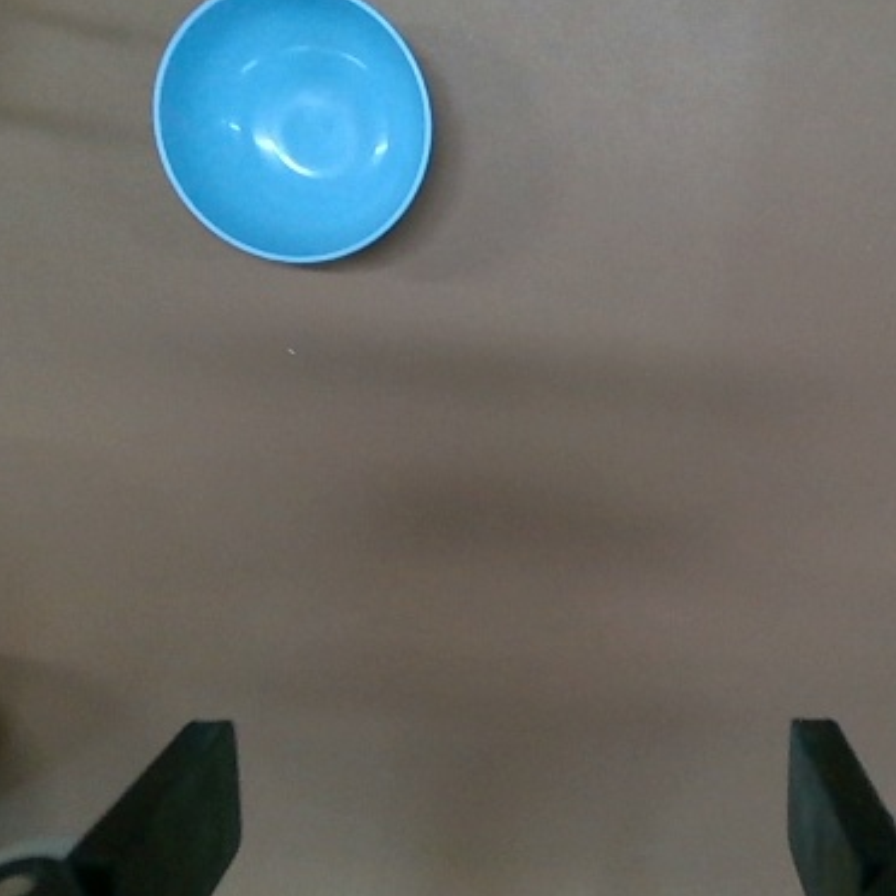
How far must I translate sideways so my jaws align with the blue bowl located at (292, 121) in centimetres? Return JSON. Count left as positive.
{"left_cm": 14.1}

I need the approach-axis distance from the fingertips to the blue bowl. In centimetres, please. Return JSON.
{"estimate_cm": 34.6}

